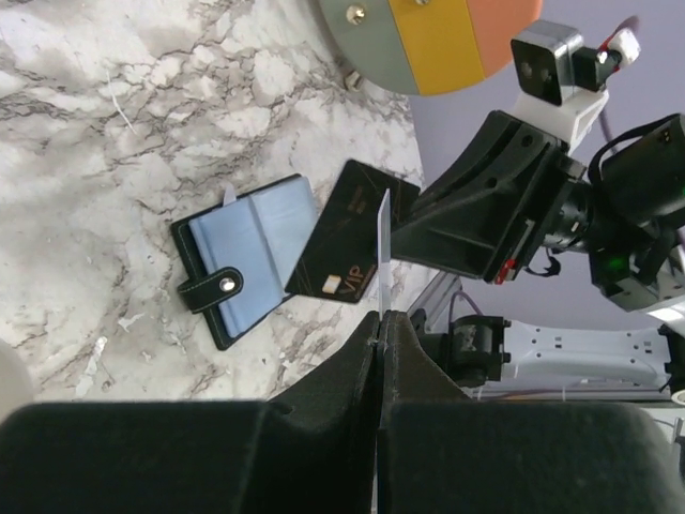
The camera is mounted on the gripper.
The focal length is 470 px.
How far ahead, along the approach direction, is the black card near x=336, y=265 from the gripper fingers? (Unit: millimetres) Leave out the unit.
90
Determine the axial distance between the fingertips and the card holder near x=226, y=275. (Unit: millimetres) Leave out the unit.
120
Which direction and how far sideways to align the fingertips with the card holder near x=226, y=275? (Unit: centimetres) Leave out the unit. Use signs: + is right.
-11.7
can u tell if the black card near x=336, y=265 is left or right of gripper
left
